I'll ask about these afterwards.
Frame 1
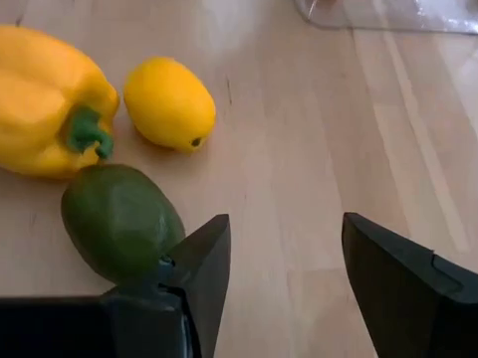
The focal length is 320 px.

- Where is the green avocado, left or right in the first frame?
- Left.
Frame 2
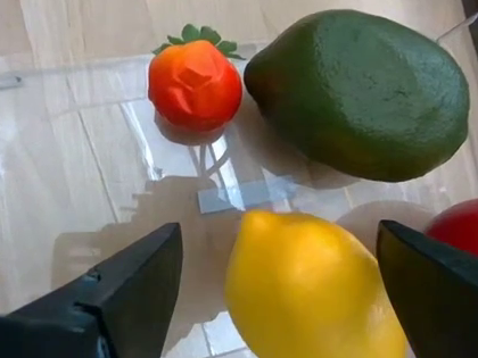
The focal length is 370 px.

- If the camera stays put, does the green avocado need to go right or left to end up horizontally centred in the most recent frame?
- Left.
